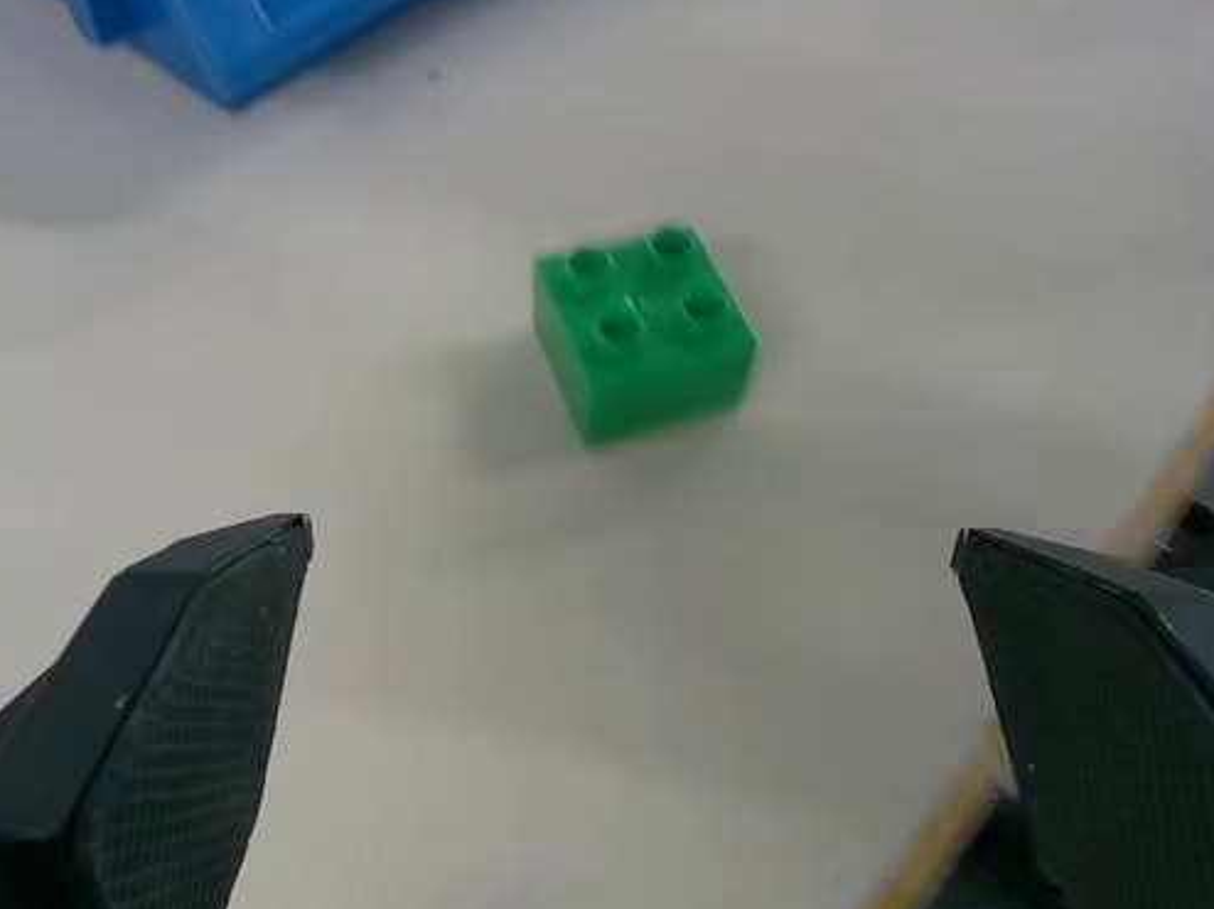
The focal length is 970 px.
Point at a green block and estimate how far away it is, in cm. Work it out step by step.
Location: (650, 342)
Edge pixels: (619, 241), (669, 423)
Apparent span = √((669 - 619)² + (423 - 241)²) = 189 px
Actual span ≈ 3.7 cm
Depth = focal length × actual span / apparent span = 970 × 3.7 / 189 = 19.0 cm
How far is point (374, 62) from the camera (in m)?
0.248
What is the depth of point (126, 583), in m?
0.074
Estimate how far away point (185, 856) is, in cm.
6.9
